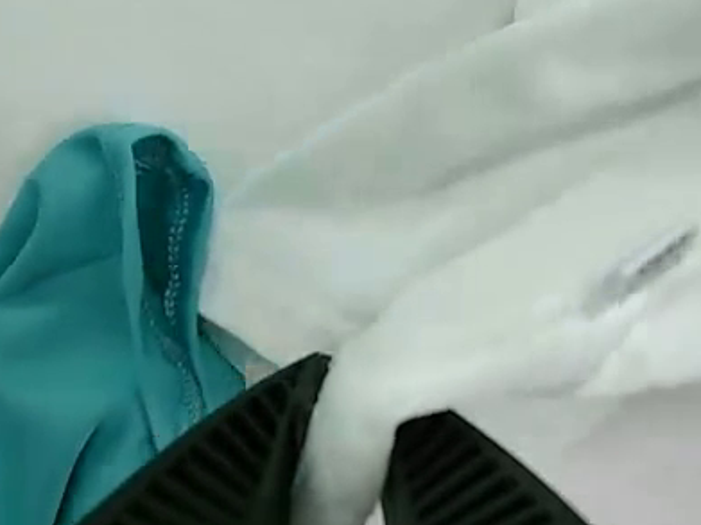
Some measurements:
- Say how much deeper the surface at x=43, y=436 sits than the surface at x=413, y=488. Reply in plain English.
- 4.2 in more distance.
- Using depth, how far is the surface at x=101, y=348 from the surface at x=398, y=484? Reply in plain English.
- Roughly 5.1 in.
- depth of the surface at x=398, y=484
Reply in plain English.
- Its depth is about 4.2 in.
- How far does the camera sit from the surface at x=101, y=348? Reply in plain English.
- 8.5 in from the camera.
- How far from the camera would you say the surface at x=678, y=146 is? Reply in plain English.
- I'd say 7.7 in.
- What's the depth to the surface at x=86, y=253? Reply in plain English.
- Depth: 8.5 in.
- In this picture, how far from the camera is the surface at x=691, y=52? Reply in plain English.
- Around 7.5 in.
